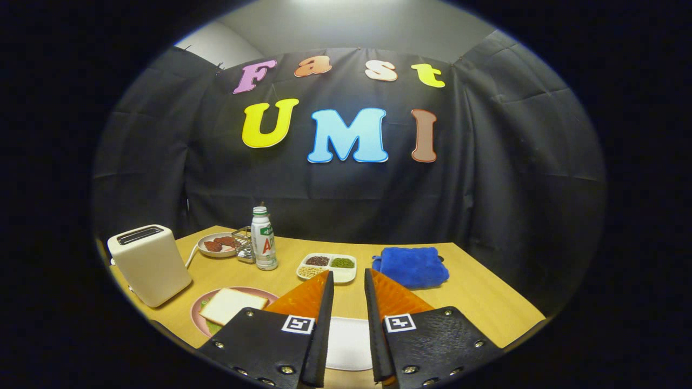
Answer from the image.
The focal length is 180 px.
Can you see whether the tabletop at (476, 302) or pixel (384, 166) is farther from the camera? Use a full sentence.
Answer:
Checking the tabletop at (476, 302) against pixel (384, 166), the farther from the camera turns out to be pixel (384, 166).
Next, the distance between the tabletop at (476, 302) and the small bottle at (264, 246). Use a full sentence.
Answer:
As the crow flies, the tabletop at (476, 302) to the small bottle at (264, 246) is 22.0 inches.
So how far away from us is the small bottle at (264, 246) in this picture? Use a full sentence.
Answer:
Looking through the camera, the small bottle at (264, 246) is about 16.3 inches away.
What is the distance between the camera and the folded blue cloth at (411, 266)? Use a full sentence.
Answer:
The distance from the camera to the folded blue cloth at (411, 266) comes out to 15.3 inches.
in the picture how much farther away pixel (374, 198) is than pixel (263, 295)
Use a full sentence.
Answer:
The depth offset of pixel (374, 198) relative to pixel (263, 295) is 19.1 inches.
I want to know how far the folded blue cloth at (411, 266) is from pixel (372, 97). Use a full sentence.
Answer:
The Euclidean distance from the folded blue cloth at (411, 266) to pixel (372, 97) measures 34.2 inches.
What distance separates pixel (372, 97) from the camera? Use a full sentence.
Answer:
Pixel (372, 97) is at a depth of 29.6 inches.
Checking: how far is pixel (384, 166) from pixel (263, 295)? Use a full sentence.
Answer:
Pixel (263, 295) lies at a distance from pixel (384, 166) of about 27.9 inches.
